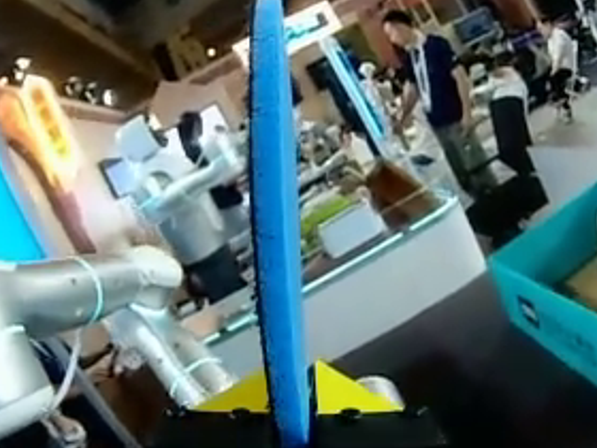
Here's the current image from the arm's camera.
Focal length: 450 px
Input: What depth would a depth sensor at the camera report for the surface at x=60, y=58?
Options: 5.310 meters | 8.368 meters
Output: 5.310 meters
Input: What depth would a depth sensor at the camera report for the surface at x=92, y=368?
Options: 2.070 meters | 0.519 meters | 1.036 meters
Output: 2.070 meters
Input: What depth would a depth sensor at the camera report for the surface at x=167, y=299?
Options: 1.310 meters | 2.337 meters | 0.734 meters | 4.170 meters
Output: 0.734 meters
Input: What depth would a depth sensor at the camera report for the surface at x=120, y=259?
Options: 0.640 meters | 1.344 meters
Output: 0.640 meters
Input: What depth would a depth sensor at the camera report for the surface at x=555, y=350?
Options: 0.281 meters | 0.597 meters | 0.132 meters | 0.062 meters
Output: 0.597 meters
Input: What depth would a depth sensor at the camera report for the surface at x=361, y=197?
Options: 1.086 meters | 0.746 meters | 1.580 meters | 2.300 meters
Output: 1.580 meters
